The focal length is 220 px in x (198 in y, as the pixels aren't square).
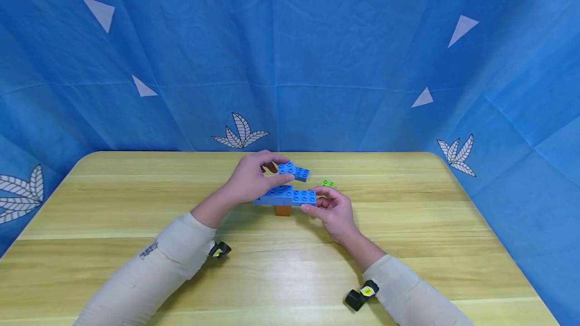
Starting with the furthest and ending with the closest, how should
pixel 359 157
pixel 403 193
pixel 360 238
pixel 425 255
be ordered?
pixel 359 157
pixel 403 193
pixel 425 255
pixel 360 238

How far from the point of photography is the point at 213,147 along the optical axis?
61.6 centimetres

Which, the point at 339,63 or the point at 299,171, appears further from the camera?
the point at 299,171

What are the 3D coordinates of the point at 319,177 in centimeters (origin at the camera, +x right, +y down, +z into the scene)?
(8.1, 4.2, 57.7)

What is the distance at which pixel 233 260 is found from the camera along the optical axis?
0.426 metres

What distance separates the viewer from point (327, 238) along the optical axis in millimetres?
468

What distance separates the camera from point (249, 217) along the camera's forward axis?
496 mm

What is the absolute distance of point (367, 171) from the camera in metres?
0.600

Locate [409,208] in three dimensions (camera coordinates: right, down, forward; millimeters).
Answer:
(289, 122, 523)

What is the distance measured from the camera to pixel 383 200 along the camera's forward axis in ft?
1.762

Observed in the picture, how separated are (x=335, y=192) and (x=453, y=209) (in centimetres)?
31.3

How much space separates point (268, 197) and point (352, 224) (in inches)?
6.93

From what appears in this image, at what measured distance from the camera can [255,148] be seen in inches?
24.75

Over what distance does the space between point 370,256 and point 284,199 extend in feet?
0.623

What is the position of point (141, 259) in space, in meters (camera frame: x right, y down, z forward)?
(-0.201, 0.148, 0.302)

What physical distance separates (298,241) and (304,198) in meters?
0.103

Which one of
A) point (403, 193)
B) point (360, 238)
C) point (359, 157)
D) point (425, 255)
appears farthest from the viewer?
point (359, 157)

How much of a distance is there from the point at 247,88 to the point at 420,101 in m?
0.386

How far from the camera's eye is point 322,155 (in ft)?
2.196

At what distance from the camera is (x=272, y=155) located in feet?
1.343

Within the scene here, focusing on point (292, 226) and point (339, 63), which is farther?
point (292, 226)

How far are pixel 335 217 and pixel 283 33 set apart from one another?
38.5 centimetres

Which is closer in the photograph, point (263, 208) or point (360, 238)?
point (360, 238)
